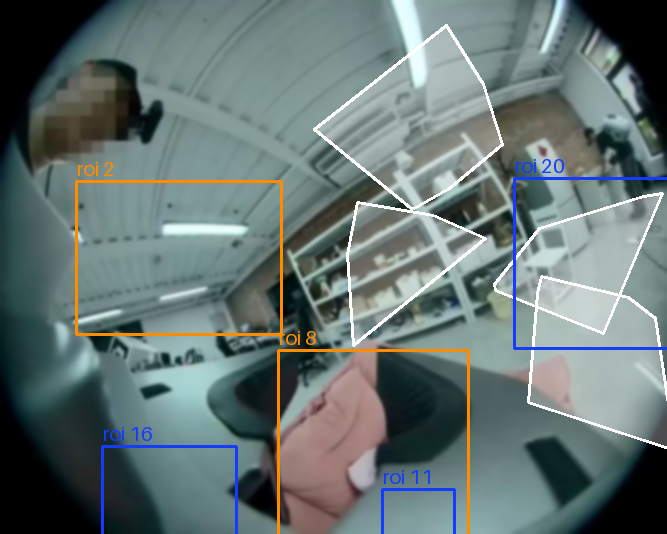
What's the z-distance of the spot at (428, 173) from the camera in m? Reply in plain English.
It's about 1.85 meters away.

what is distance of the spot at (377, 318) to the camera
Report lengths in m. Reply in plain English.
The depth is 3.01 meters.

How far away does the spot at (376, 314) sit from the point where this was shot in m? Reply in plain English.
The camera is 3.09 meters from the spot at (376, 314).

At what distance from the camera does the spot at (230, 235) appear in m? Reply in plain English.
3.17 meters or so.

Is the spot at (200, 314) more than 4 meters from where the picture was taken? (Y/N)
Y

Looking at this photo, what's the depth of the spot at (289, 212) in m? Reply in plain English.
Looks like 3.49 meters.

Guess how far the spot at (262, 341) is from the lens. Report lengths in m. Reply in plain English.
Around 3.84 meters.

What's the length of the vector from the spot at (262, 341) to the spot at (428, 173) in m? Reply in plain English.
Estimated: 5.06 meters.

